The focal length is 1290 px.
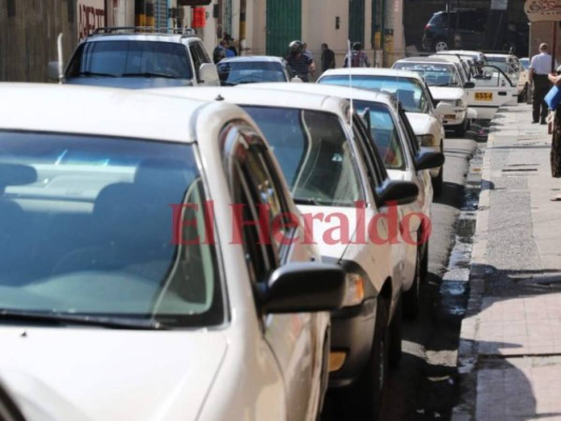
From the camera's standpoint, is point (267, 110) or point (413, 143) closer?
point (267, 110)

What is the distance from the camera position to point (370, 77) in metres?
17.9

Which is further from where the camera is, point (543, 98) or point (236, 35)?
point (236, 35)

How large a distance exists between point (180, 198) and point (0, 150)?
668 mm

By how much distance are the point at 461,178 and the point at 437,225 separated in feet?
17.2

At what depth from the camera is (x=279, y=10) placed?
170 ft

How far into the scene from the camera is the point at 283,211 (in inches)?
202

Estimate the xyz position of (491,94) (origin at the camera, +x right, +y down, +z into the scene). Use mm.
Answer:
(5297, -2919, 32469)

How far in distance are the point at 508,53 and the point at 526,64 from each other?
1480 millimetres

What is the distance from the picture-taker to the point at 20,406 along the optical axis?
2.97 metres

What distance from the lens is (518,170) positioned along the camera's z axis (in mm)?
19969

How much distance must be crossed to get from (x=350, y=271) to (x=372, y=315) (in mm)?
280

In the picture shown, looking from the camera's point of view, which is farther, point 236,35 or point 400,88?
point 236,35

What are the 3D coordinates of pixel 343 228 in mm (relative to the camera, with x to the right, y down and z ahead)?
(334, 93, 6848)

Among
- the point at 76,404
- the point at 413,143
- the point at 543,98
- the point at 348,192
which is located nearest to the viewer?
the point at 76,404

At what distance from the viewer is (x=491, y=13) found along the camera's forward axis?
2586 inches

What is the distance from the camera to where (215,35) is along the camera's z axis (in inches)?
1775

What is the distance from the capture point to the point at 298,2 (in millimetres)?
52156

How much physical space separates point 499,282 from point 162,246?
7117 mm

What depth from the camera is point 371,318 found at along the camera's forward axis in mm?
6316

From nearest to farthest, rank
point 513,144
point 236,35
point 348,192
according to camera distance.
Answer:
point 348,192, point 513,144, point 236,35

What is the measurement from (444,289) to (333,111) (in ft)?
13.1

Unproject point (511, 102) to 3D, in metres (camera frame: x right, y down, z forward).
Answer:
(6.79, -3.17, 38.00)
